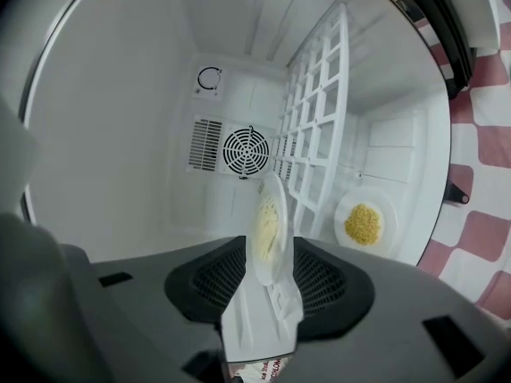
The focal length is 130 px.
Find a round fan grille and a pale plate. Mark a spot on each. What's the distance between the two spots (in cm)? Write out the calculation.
Round fan grille: pixel (246, 149), depth ≈ 22.5 cm
Pale plate: pixel (372, 197), depth ≈ 22.6 cm
Gap in the image plane ≈ 26.0 cm
Depth gap = 22.6 − 22.5 = 0.1 cm
Straight-line distance = √(gap in the image plane² + depth gap²) = √(26.0² + 0.1²) = 26.0 cm
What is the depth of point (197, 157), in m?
0.220
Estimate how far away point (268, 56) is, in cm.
18.6
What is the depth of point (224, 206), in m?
0.245
